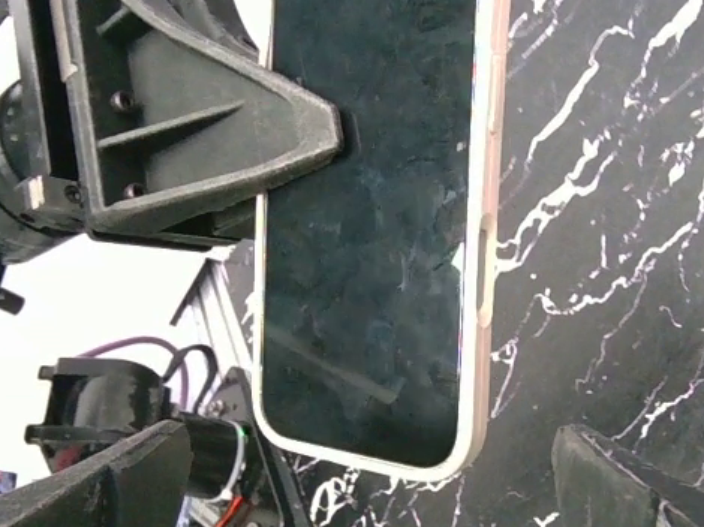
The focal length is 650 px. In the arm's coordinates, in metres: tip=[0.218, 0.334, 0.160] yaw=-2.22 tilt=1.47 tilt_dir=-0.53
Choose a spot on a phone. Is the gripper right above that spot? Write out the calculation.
Phone: at (376, 229)
Going straight down, the gripper lands at: (425, 455)
Offset right in the image ≈ 0.011 m, ignoring height (the point only appears left of the landing spot because of the viewpoint)
Offset up in the image ≈ 0.052 m
Image right, in the arm's axes = (cos(yaw), sin(yaw)) = (cos(-2.22), sin(-2.22)) = (-0.605, -0.797)
Image up, in the arm's axes = (-sin(yaw), cos(yaw)) = (0.797, -0.605)
Move = offset right · image right + offset up · image up = 0.011 · (-0.605, -0.797) + 0.052 · (0.797, -0.605) = (0.035, -0.040) m
New position = tip + move = (0.218, 0.334) + (0.035, -0.040) = (0.253, 0.294) m
Length of the move = √(0.035² + (-0.040)²) = 0.053 m
Lined up (within 0.02 m)? 0.053 ≥ 0.02, so no
